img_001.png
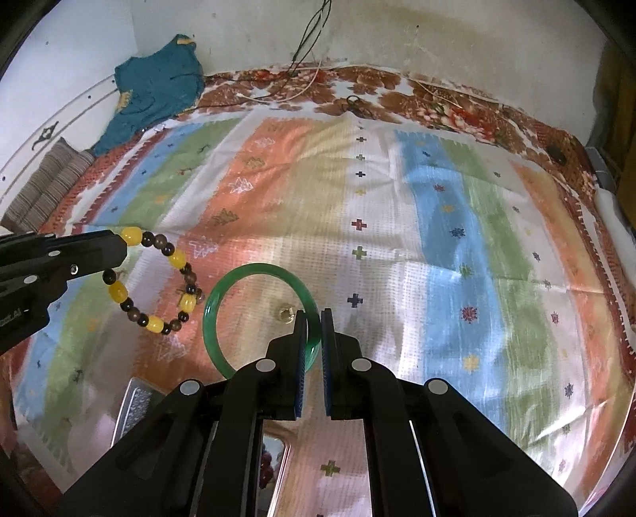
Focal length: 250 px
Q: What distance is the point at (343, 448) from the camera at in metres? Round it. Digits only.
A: 0.17
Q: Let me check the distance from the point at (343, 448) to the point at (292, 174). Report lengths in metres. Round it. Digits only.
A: 0.38
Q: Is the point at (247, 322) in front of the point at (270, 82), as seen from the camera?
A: Yes
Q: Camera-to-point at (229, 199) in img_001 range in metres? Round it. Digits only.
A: 0.35
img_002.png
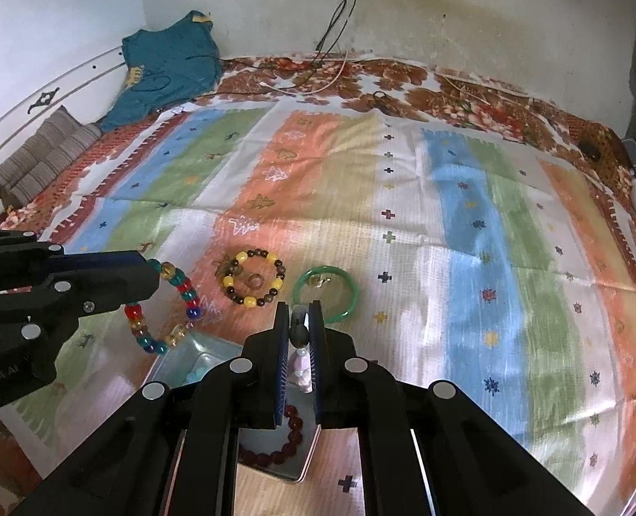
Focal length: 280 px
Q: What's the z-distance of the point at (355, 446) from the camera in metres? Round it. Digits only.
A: 0.20
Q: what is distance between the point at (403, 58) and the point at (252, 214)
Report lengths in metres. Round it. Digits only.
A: 0.81
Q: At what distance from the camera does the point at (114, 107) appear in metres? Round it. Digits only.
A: 0.66
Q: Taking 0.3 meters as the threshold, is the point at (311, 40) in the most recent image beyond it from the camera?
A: Yes
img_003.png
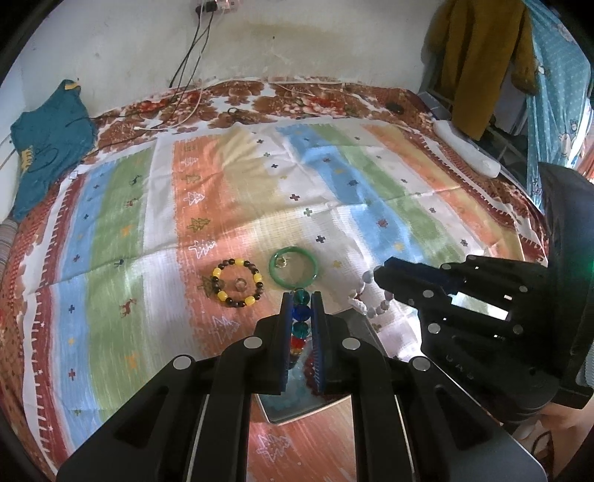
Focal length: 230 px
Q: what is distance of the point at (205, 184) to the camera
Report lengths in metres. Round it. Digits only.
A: 0.43
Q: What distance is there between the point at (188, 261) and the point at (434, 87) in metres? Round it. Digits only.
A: 1.49
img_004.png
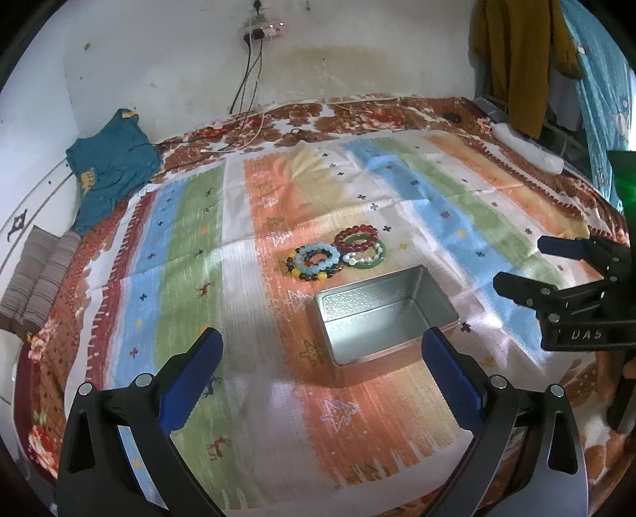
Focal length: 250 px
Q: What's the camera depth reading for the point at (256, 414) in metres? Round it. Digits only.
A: 0.22
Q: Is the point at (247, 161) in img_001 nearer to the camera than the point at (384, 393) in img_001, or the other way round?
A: point at (384, 393) in img_001
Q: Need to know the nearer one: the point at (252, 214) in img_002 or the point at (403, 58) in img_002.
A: point at (252, 214) in img_002
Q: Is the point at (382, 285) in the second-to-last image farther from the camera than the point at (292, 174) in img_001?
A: No
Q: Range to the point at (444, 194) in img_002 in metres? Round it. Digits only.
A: 0.43
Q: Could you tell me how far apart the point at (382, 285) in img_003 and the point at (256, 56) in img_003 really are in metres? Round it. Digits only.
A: 1.01
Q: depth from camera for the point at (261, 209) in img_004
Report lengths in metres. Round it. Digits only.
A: 0.49
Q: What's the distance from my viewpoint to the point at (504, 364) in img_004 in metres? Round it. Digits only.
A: 0.22
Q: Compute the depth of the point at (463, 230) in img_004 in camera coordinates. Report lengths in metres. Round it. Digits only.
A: 0.42
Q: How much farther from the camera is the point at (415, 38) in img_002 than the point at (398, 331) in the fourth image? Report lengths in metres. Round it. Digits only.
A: 0.39
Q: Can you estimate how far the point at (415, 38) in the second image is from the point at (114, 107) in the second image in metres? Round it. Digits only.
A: 1.04
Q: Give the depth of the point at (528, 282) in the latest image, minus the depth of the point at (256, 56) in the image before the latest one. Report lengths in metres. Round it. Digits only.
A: -0.59
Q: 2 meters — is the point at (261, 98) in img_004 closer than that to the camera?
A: Yes
